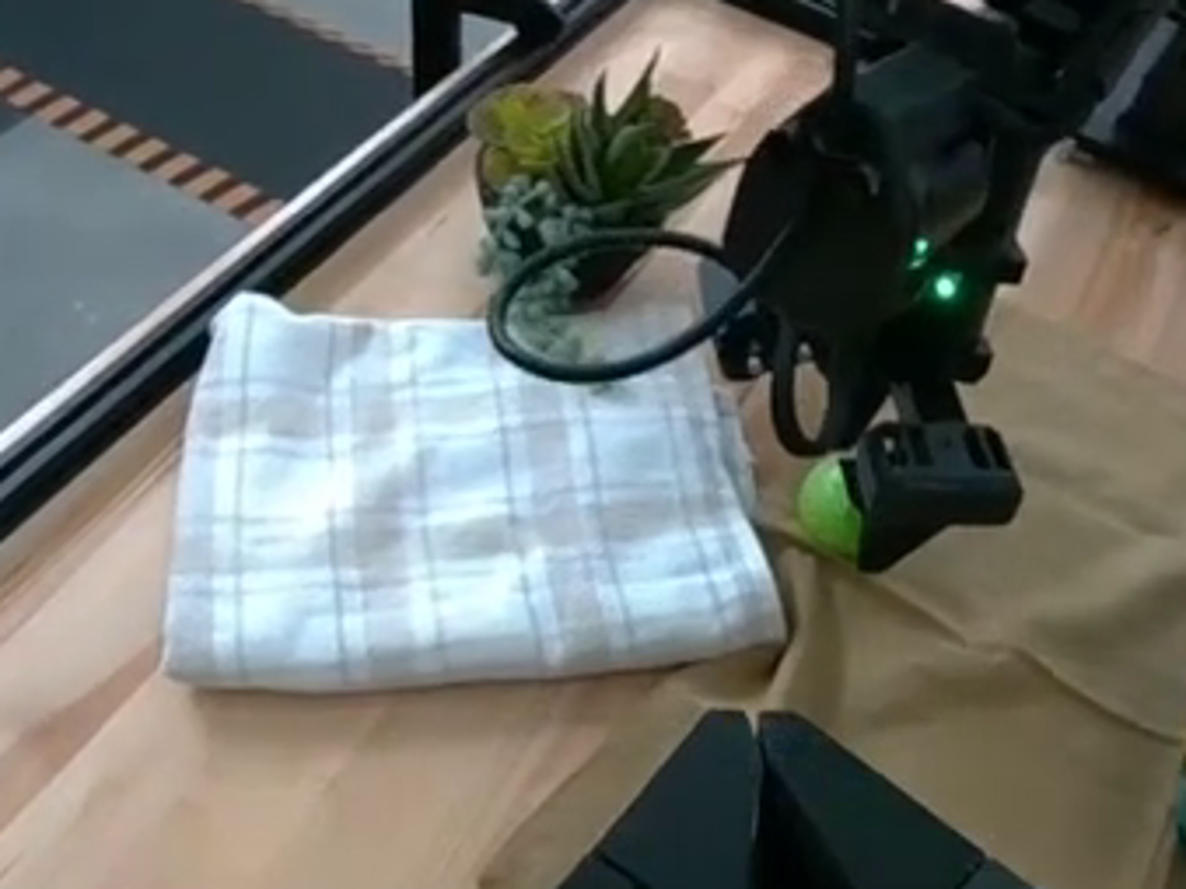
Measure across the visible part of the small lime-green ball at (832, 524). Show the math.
True size ≈ 4.5 cm
Opposite edges: (813, 466), (844, 559)
Size in pixels = √((844 − 813)² + (559 − 466)²) = 98 px
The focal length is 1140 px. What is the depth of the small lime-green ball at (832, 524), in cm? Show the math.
Depth = focal length × true size ÷ size in pixels = 1140 × 4.5 ÷ 98 = 52.3 cm
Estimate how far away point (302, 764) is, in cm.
44.3
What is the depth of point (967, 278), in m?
0.412
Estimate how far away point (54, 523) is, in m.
0.490
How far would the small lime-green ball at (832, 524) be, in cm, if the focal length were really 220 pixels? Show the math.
Depth = focal length × true size ÷ size in pixels = 220 × 4.5 ÷ 98 = 10.1 cm
